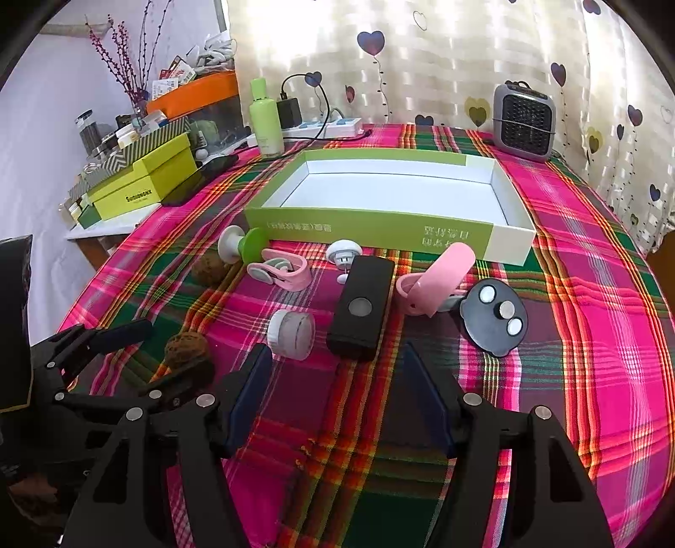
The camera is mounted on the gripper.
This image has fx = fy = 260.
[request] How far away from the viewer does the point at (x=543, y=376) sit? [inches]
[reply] Estimated at 4.3 inches.
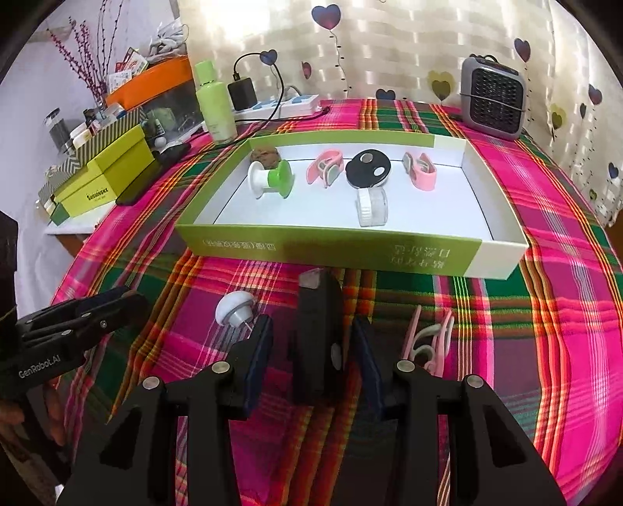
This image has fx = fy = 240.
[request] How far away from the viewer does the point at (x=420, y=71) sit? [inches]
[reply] Estimated at 14.4 inches.
